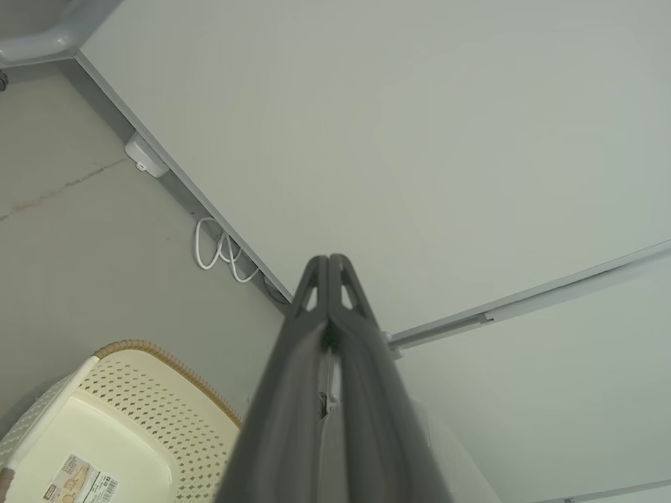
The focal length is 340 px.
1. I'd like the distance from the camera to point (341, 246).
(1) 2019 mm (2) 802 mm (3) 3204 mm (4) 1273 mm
(2) 802 mm
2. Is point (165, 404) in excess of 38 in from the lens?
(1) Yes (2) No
(2) No
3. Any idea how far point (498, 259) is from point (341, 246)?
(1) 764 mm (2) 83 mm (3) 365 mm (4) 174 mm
(3) 365 mm
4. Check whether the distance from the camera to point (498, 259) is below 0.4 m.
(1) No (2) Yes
(1) No
